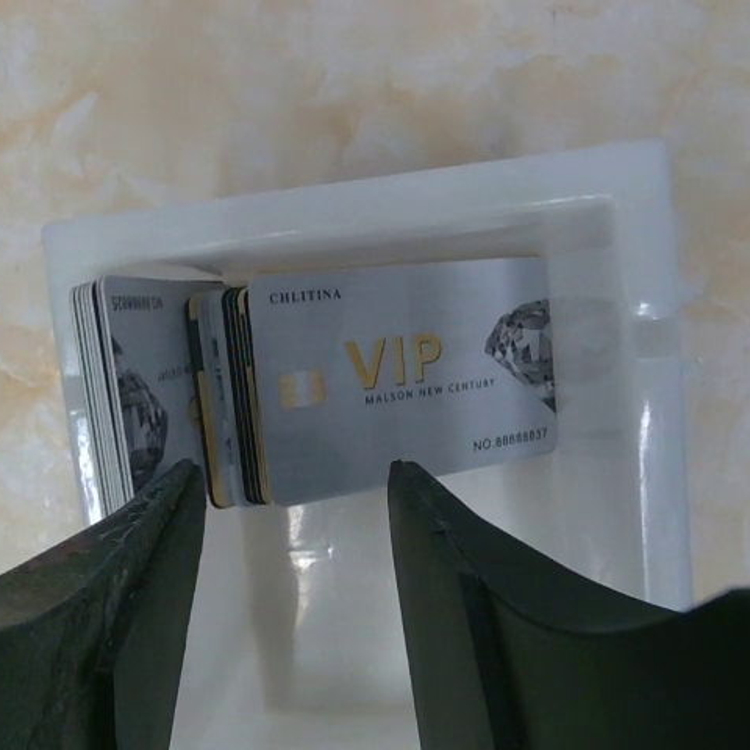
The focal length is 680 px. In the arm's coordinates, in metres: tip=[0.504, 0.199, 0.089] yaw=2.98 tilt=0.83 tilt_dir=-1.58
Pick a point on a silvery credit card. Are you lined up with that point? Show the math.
Silvery credit card: at (400, 350)
Where the gripper would land if lowered straight down: (308, 462)
Offset right in the picture ≈ 0.021 m
Offset up in the picture ≈ 0.027 m
Picture right, in the arm's axes = (cos(yaw), sin(yaw)) = (cos(2.98), sin(2.98)) = (-0.987, 0.161)
Picture up, in the arm's axes = (-sin(yaw), cos(yaw)) = (-0.161, -0.987)
Move = offset right × picture right + offset up × picture up = 0.021 × (-0.987, 0.161) + 0.027 × (-0.161, -0.987) = (-0.025, -0.023) m
Goal = tip + move = (0.504, 0.199) + (-0.025, -0.023) = (0.479, 0.176) m
Distance to move = √((-0.025)² + (-0.023)²) = 0.034 m
Lined up (within 0.02 m)? 0.034 ≥ 0.02, so no
